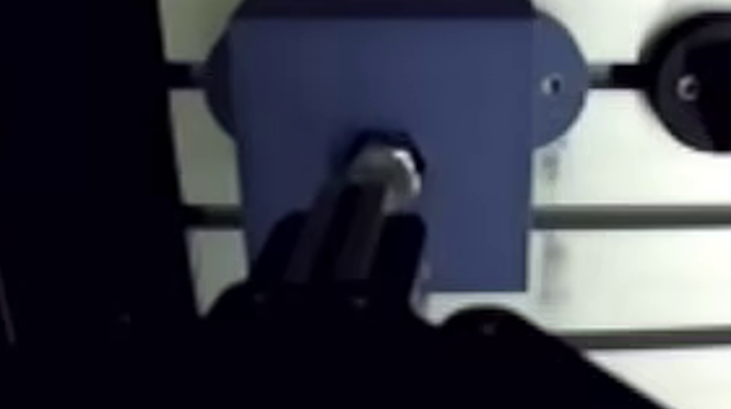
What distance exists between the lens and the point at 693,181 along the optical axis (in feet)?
1.053

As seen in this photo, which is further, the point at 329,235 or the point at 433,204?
the point at 433,204

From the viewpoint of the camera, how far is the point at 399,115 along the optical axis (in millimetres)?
244

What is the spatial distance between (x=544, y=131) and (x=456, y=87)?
7.4 cm

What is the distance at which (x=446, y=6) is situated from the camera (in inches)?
9.56

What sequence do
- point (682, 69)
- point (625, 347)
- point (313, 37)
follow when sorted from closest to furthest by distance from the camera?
point (313, 37) → point (682, 69) → point (625, 347)

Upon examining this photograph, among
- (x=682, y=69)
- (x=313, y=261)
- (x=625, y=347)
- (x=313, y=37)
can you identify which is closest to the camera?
(x=313, y=261)

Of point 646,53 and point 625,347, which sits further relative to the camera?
point 625,347

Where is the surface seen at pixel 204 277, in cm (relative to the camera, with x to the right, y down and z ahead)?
(-5.7, 2.6, 35.0)

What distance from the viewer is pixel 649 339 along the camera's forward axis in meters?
0.354

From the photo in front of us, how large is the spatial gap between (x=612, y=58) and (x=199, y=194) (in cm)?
14.4

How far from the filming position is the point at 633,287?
34.0 cm

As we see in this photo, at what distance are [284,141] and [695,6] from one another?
0.456 ft

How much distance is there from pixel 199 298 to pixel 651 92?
17.2 cm

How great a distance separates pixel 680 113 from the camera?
30.1 centimetres

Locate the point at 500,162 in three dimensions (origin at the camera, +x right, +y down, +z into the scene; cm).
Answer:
(3.4, -1.0, 24.8)

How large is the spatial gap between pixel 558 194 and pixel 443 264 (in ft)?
0.265

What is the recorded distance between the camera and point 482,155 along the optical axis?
0.810ft

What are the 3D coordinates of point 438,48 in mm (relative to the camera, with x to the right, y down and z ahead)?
(17, -37, 236)

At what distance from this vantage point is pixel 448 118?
0.243 metres

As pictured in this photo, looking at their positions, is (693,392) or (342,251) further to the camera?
(693,392)

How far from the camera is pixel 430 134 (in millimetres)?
246
